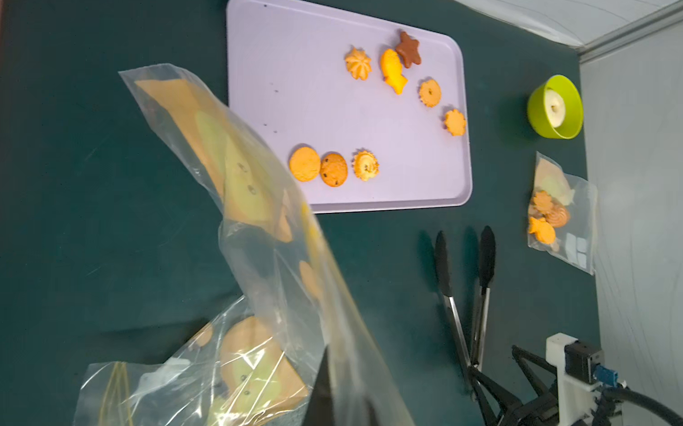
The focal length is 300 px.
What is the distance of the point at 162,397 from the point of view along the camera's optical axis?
1.057ft

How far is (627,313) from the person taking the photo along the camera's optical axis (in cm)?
64.0

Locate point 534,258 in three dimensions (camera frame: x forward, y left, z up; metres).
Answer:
(0.575, -0.360, -0.078)

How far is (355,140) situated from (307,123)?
0.074 metres

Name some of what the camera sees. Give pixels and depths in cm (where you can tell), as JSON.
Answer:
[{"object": "clear resealable bag", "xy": [249, 174]}, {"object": "lilac tray", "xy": [286, 71], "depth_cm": 39.2}]

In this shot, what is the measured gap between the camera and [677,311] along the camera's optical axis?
575 millimetres

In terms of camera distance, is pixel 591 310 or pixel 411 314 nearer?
pixel 411 314

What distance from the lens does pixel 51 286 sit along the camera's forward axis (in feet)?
0.976

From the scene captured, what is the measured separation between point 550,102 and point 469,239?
0.299 metres

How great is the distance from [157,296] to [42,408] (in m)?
0.126

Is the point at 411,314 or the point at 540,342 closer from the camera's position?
the point at 411,314

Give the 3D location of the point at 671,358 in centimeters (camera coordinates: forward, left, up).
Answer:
(58.5, -61.4, -25.3)

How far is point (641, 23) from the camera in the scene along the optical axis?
1.948 ft

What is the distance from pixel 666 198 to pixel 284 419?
766 mm

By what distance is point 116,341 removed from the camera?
1.045 feet

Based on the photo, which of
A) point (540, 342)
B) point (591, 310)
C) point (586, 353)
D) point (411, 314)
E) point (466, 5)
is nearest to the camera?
point (586, 353)

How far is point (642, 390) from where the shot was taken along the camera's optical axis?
24.49 inches

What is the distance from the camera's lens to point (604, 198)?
0.673 m
